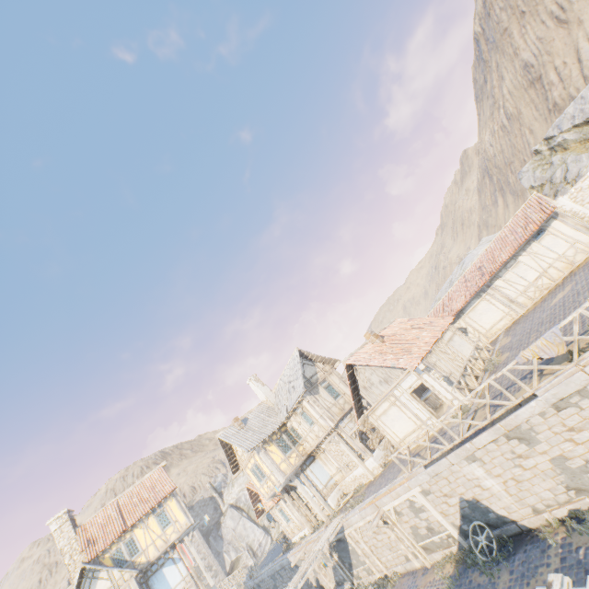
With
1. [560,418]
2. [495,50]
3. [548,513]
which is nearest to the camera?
[560,418]

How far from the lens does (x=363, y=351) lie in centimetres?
1838

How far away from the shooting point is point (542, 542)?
980 centimetres

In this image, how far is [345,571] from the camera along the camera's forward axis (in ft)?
61.4

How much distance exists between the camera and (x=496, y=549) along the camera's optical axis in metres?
11.0

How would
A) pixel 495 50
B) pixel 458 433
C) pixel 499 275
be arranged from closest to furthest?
pixel 458 433, pixel 499 275, pixel 495 50

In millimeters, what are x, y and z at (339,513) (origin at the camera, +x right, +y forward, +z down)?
(3093, 20406, 15145)

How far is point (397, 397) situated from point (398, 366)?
8.84ft

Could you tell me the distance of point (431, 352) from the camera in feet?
53.9

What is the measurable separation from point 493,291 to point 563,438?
43.4 ft

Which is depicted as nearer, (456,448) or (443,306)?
(456,448)

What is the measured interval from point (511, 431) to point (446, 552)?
750 centimetres

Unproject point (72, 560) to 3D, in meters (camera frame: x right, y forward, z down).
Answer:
(-16.73, 22.17, 20.06)

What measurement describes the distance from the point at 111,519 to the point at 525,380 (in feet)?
99.7

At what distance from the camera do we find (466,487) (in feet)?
38.9

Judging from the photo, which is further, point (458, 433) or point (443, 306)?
point (443, 306)

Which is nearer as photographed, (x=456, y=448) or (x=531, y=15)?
(x=456, y=448)

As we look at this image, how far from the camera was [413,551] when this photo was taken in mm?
14609

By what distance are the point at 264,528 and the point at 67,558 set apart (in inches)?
1527

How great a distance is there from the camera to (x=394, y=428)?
17719 mm

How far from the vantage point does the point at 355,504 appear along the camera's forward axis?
1831cm

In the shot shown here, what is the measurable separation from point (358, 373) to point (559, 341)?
10760 millimetres

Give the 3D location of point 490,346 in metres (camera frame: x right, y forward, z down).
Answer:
(12.40, 18.58, 3.28)
